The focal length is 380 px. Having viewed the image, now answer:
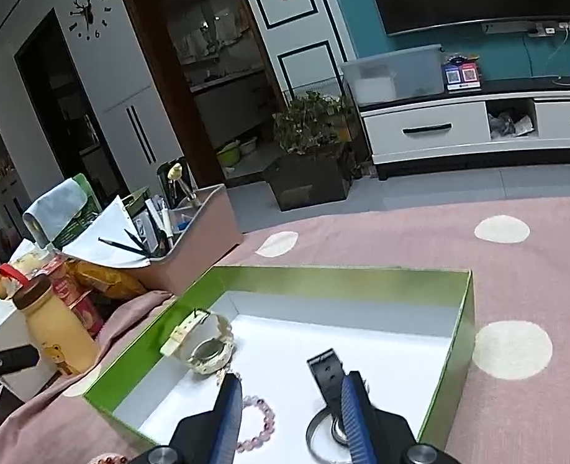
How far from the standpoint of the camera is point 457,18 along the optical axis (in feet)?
5.110

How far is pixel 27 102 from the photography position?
3076mm

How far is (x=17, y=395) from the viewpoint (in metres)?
0.446

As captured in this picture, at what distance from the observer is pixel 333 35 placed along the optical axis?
6.255 feet

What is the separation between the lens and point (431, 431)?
0.176 meters

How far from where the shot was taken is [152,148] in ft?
9.349

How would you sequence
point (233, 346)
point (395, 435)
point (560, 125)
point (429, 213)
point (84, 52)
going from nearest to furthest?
1. point (395, 435)
2. point (233, 346)
3. point (429, 213)
4. point (560, 125)
5. point (84, 52)

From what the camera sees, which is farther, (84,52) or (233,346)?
(84,52)

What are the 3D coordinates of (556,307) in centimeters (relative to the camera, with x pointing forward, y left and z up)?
(28.2, -24.9, -6.0)

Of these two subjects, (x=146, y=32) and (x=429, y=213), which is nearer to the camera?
(x=429, y=213)

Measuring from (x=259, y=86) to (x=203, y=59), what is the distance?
0.750 meters

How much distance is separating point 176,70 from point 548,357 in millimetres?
2946

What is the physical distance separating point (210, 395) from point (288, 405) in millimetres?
86

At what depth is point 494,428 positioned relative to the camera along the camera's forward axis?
0.211 meters

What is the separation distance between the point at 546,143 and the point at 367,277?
5.454ft

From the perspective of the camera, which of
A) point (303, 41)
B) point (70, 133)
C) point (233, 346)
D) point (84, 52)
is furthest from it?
point (70, 133)

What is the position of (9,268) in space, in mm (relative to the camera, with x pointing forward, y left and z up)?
(424, 378, -35)

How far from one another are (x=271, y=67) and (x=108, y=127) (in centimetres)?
160.4

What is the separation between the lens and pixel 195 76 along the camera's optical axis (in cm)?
376.0

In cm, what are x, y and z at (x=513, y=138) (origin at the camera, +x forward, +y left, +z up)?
(152.7, -105.1, 47.3)

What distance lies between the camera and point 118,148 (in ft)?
9.861

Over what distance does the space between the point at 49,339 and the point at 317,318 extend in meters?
0.351

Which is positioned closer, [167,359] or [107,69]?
[167,359]
